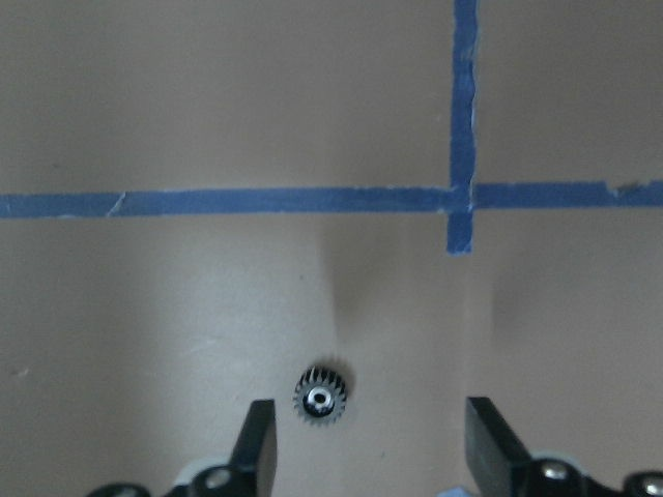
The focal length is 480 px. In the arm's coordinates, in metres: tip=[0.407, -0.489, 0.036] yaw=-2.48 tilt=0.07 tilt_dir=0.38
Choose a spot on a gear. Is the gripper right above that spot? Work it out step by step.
Gear: pixel (321, 396)
Going straight down, the gripper lands at: (369, 376)
Offset right in the picture: about -0.020 m
Offset up in the picture: about -0.008 m
Picture right, in the arm's axes = (cos(yaw), sin(yaw)) = (cos(-2.48), sin(-2.48)) = (-0.789, -0.614)
Picture up, in the arm's axes = (-sin(yaw), cos(yaw)) = (0.614, -0.789)
Move = offset right * picture right + offset up * picture up = -0.020 * (-0.789, -0.614) + (-0.008) * (0.614, -0.789) = (0.011, 0.019) m
New position = tip + move = (0.407, -0.489) + (0.011, 0.019) = (0.418, -0.470) m
Distance to move = sqrt(0.011^2 + 0.019^2) = 0.022 m
Lined up (within 0.02 m)? 0.022 >= 0.02, so no
